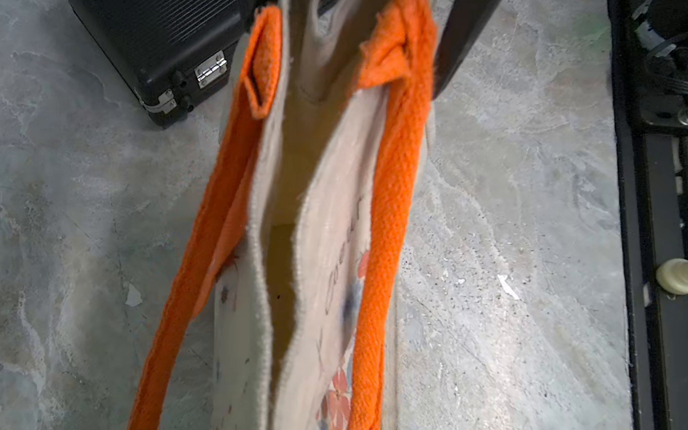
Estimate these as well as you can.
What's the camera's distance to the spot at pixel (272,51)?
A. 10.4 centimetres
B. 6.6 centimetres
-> A
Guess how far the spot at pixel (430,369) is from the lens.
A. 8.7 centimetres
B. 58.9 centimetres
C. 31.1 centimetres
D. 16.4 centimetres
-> C
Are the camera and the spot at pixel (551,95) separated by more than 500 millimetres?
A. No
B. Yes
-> A
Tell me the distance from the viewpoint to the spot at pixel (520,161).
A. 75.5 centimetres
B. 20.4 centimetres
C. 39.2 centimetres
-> C
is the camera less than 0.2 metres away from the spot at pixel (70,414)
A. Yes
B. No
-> B
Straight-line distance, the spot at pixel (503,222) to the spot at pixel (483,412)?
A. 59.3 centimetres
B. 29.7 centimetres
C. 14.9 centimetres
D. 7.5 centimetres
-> C
